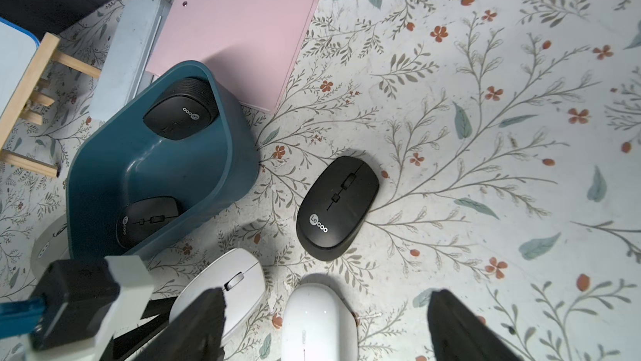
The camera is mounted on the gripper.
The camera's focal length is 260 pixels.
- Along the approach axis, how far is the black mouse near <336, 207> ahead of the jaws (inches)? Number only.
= 5.2
